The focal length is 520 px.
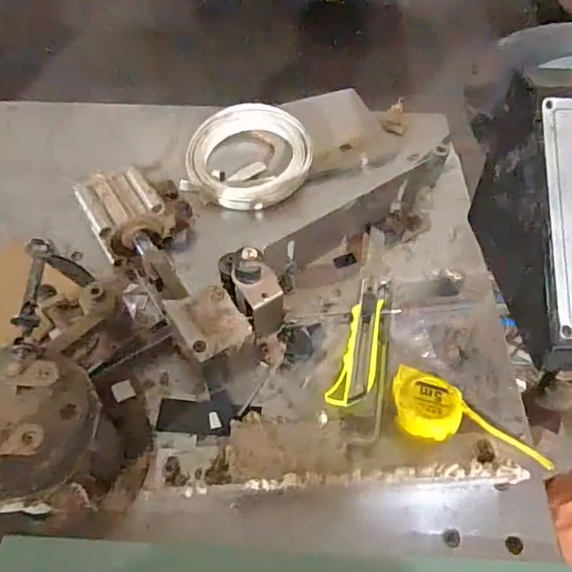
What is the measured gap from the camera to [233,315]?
19.62 inches

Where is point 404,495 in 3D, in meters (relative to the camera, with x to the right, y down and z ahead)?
(0.112, 0.197, 0.491)

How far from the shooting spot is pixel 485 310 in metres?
0.61

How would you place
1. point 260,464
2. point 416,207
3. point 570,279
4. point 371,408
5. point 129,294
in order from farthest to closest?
point 416,207, point 129,294, point 371,408, point 260,464, point 570,279

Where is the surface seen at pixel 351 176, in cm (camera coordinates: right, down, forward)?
(9.2, -15.4, 71.6)

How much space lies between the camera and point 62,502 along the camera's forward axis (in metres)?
0.48

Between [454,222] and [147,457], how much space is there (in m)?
0.47

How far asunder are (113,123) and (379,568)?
26.19 inches

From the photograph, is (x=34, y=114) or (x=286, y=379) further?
(x=34, y=114)

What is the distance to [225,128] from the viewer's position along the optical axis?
2.382 ft

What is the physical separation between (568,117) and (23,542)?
58.7cm

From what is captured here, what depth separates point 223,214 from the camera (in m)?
0.69

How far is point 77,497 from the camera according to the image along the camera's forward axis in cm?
48.8

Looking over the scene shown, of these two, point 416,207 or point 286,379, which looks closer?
point 286,379

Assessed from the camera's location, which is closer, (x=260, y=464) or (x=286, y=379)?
(x=260, y=464)

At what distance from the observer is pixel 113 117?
766 mm

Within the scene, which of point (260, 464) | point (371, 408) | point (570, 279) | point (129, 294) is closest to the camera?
point (570, 279)

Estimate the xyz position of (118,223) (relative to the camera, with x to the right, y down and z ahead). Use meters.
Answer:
(-0.183, -0.069, 0.575)

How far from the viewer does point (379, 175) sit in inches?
28.40

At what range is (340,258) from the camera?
64.2cm

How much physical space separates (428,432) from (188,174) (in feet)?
1.44

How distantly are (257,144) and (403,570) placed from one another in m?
0.55

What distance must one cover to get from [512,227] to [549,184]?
2.47 inches
